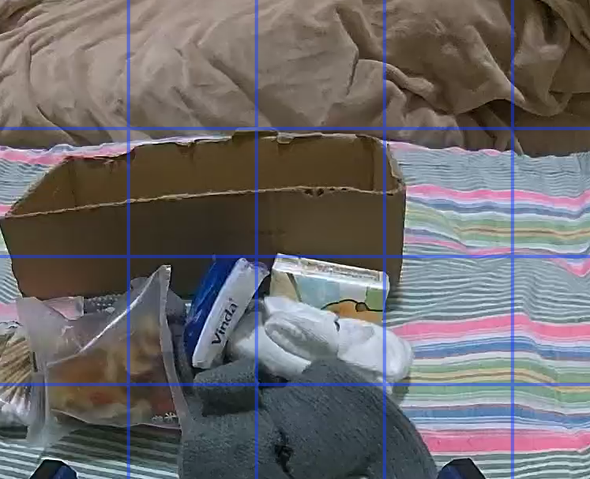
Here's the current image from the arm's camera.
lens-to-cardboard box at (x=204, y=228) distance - 27.3 centimetres
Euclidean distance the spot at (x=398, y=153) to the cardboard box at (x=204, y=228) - 27.3 centimetres
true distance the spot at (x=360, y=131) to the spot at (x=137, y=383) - 37.7 centimetres
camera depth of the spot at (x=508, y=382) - 25.2 centimetres
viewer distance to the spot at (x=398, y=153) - 48.2 centimetres
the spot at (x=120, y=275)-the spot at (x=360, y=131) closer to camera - The spot at (x=120, y=275)
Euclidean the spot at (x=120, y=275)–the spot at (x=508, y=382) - 24.5 centimetres
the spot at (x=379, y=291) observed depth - 26.0 centimetres
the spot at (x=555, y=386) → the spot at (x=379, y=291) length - 12.7 centimetres
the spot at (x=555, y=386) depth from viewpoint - 25.6 centimetres
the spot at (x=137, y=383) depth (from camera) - 20.4 centimetres
